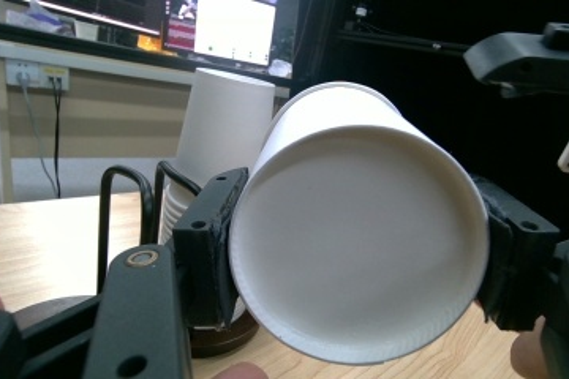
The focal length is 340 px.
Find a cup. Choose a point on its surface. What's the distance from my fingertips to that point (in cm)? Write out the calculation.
Where the fingertips would meet: at (340, 212), depth ~ 11.4 cm
Cup: at (356, 237), depth ~ 8.0 cm
Ahead = object depth - fingertip depth = 8.0 - 11.4 = -3.4 cm
Right of the fingertips ~ 0.1 cm
Down from the fingertips ~ 0.4 cm
Distance = sqrt(ahead**2 + right**2 + down**2) = sqrt((-3.4)**2 + 0.1**2 + 0.4**2) = 3.4 cm
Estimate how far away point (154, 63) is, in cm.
107.4
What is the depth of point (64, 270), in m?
0.302
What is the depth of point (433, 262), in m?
0.081
